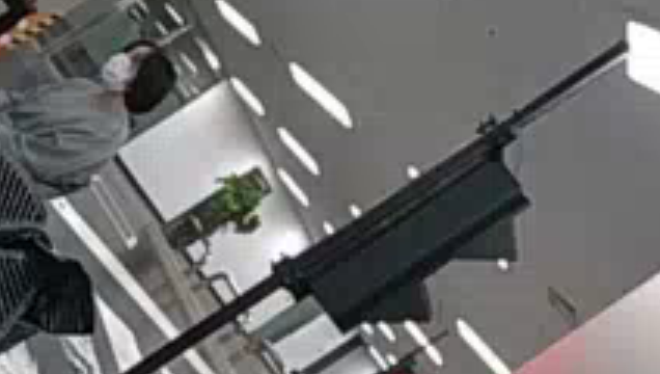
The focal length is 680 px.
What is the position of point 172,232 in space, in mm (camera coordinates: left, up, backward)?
(1873, -537, -7848)

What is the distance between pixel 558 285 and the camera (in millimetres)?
4600

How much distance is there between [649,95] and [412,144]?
2874 millimetres

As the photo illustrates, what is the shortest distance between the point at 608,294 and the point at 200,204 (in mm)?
5000

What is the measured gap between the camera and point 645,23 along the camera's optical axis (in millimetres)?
2451

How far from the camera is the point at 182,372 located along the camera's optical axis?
580.3cm

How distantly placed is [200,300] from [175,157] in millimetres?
1706

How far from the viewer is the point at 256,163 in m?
8.00

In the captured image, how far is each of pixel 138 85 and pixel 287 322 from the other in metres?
8.27

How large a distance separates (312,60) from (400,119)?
137.6 centimetres

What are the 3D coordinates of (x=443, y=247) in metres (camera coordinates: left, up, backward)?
(-0.331, -0.184, -2.053)

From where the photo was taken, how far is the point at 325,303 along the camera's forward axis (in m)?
2.01

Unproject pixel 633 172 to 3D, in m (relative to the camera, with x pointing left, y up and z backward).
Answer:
(-1.333, 0.055, -3.159)

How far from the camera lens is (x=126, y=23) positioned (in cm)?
793.7

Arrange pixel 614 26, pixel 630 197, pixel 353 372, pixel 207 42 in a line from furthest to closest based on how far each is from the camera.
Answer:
pixel 353 372 > pixel 207 42 > pixel 630 197 > pixel 614 26

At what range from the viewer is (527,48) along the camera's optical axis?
3.46m

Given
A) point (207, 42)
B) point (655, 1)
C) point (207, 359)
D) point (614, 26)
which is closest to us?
point (655, 1)

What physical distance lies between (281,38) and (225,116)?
1376mm

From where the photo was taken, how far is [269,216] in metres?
8.03

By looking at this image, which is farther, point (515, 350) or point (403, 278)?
point (515, 350)

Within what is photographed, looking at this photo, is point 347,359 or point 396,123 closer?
point 396,123

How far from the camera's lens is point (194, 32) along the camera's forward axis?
797.7cm

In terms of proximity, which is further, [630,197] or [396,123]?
[396,123]
